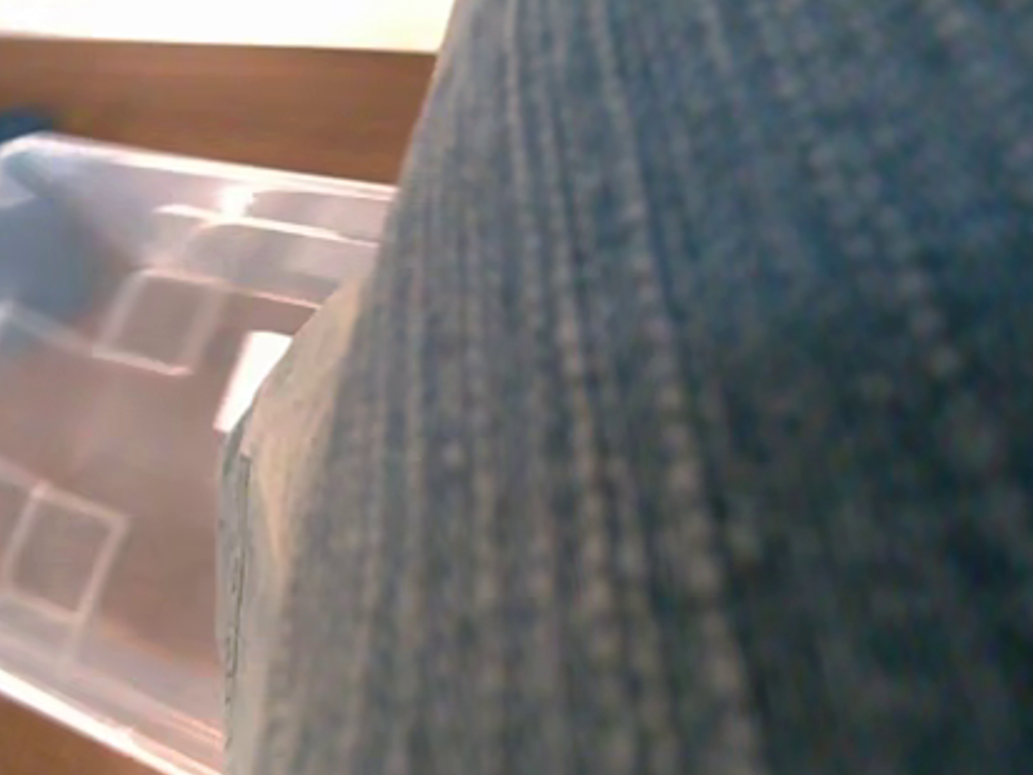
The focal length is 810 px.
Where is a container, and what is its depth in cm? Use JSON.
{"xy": [8, 523], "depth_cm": 55.6}
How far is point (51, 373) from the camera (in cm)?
52.7
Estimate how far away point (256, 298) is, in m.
0.554
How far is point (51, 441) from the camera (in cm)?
53.6
